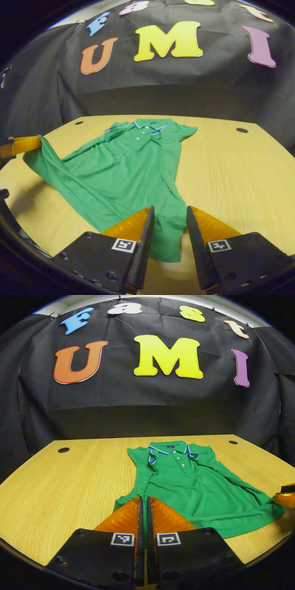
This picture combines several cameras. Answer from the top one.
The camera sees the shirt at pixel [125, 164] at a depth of 0.314 m.
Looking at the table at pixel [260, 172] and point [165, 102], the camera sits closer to the table at pixel [260, 172].
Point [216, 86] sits 0.472 m from the camera.
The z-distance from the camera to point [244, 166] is 0.248 m.
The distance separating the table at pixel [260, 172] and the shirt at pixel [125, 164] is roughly 0.328 m.
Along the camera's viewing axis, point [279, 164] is 0.218 m out.
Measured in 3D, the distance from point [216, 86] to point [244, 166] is 0.436 m.
